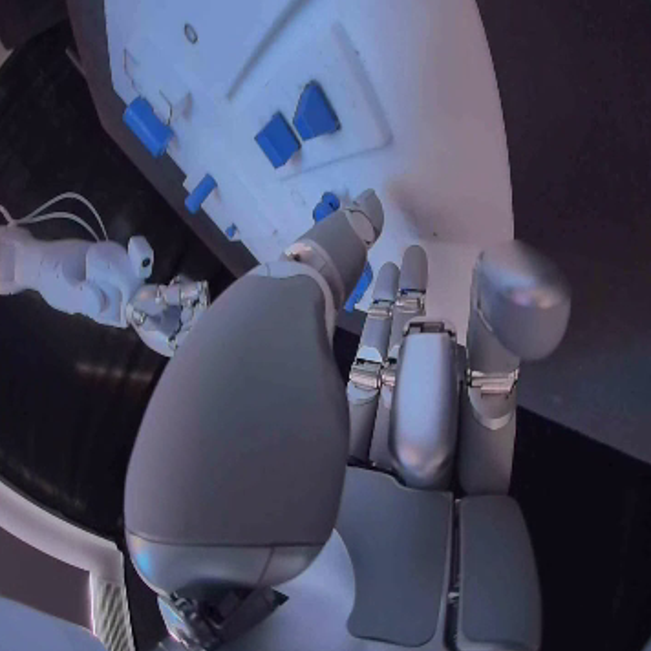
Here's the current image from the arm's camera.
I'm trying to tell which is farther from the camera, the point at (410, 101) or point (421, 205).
Point (421, 205).
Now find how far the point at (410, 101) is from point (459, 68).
2.6 cm.
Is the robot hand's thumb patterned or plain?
The thumb is covered by a plain, smooth grey shell with no pattern.
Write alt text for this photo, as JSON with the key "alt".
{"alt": "A grey robotic hand seen from its wrist, reaching toward a white surface with several blue objects on it, with another robot hand to the left."}
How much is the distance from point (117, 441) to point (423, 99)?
149.7 cm.
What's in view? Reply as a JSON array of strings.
["grey robotic hand", "second robot arm and hand", "white surface", "blue objects", "white cables", "dark floor"]
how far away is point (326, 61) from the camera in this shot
8.6 cm.
